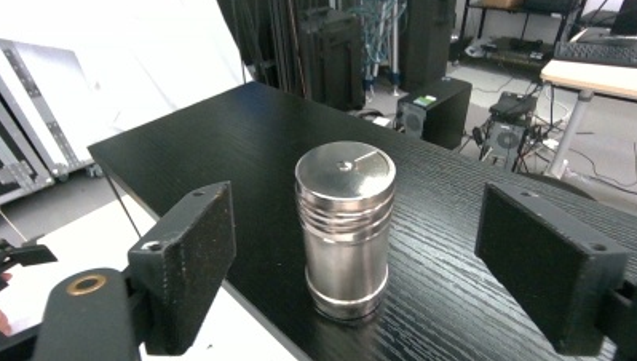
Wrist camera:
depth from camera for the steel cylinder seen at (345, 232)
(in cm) 13.5 centimeters
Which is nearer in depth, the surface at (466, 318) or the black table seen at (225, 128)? The surface at (466, 318)
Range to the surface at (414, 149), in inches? 11.6 inches
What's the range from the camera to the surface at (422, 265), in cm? 19.6 centimeters
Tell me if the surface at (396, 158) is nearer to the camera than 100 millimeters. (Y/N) N
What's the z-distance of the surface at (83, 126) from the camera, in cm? 167.7 centimeters
